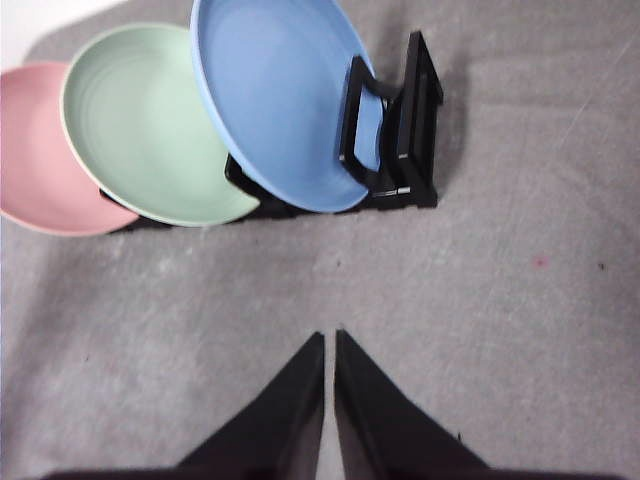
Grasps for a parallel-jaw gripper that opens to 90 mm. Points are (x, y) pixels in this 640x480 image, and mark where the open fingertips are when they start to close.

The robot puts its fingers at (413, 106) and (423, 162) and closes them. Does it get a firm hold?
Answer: No

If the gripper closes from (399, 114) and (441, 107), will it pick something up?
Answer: Yes

